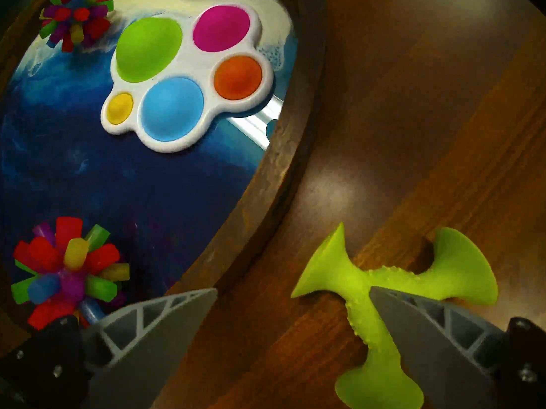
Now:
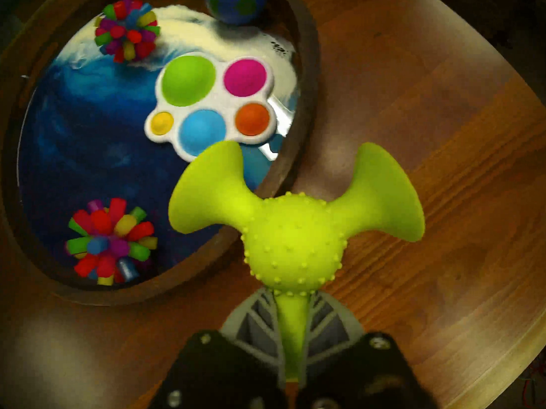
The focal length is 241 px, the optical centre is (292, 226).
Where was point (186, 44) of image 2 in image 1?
[145, 12]
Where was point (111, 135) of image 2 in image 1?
[68, 139]
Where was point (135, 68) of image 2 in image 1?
[90, 55]
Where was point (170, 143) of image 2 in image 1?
[132, 131]
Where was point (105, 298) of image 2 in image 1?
hidden
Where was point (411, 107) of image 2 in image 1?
[448, 41]
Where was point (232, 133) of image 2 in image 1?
[212, 101]
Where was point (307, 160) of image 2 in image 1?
[323, 122]
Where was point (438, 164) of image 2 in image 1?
[497, 109]
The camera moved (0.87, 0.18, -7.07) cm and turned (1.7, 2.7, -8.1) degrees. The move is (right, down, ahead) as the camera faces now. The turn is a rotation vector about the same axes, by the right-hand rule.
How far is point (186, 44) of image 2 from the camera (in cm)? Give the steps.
Match in image 1: (145, 12)
Lens distortion: too large to triangulate
Depth by eye: about 24.1 cm
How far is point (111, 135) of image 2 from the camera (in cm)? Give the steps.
Match in image 1: (68, 139)
Lens distortion: too large to triangulate
Depth by eye: about 23.8 cm
